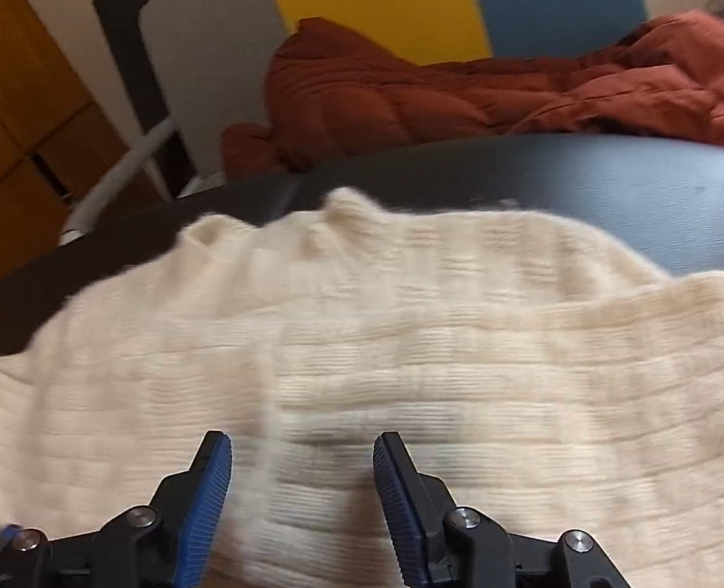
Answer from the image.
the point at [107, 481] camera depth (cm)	13.8
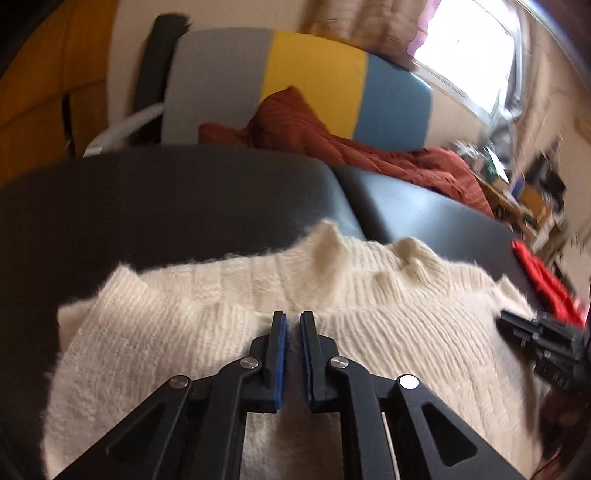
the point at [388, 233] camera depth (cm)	26.1
